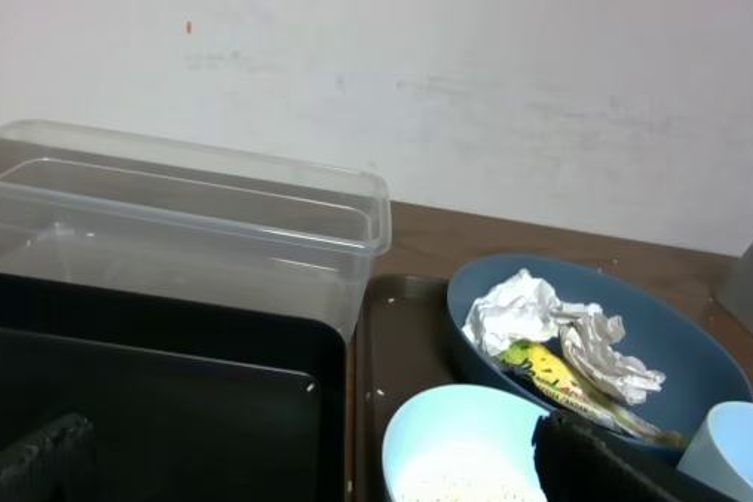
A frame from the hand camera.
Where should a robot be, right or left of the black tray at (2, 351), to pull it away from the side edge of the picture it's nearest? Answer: Right
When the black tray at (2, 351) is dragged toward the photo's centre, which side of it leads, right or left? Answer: Right
